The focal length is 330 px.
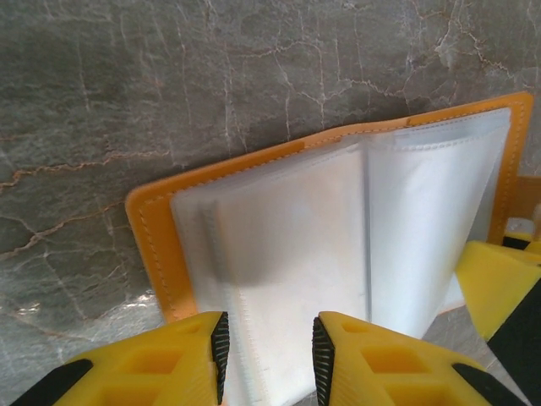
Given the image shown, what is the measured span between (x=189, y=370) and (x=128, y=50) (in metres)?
0.075

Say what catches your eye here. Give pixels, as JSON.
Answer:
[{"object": "clear sleeves", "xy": [287, 228]}]

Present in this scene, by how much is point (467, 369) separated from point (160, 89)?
9.4 centimetres

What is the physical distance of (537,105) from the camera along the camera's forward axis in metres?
0.186

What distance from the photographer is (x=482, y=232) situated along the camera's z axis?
152 mm

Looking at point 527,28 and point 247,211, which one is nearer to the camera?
point 247,211

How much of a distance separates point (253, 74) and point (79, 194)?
5.9cm

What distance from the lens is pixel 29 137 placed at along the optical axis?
77 millimetres

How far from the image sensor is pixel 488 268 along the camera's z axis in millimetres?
133

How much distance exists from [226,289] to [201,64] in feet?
0.222

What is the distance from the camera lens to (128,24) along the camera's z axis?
0.263 feet

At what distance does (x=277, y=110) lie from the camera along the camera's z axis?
4.21 inches

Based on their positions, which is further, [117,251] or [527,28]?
[527,28]

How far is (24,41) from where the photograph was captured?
72 millimetres

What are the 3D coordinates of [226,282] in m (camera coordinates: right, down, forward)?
(-0.013, 0.025, 0.105)

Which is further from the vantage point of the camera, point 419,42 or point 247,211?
point 419,42

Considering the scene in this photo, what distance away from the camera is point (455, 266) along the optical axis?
147 mm

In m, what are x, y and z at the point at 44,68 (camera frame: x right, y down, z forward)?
(-0.050, -0.031, 0.075)
